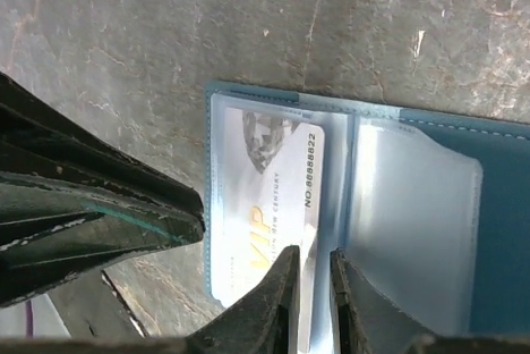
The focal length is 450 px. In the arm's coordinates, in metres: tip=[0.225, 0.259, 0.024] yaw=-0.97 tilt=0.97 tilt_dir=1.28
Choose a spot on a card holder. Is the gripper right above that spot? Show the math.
Card holder: at (511, 222)
Going straight down, the gripper lands at: (326, 252)
Offset right in the image ≈ 0.059 m
Offset up in the image ≈ 0.019 m
Image right, in the arm's axes = (cos(yaw), sin(yaw)) = (cos(-0.97), sin(-0.97)) = (0.565, -0.825)
Image up, in the arm's axes = (-sin(yaw), cos(yaw)) = (0.825, 0.565)
Move = offset right × image right + offset up × image up = 0.059 × (0.565, -0.825) + 0.019 × (0.825, 0.565) = (0.049, -0.038) m
New position = tip + move = (0.225, 0.259) + (0.049, -0.038) = (0.274, 0.221) m
Length of the move = √(0.049² + (-0.038)²) = 0.062 m
Lined up (within 0.02 m)? 0.062 ≥ 0.02, so no
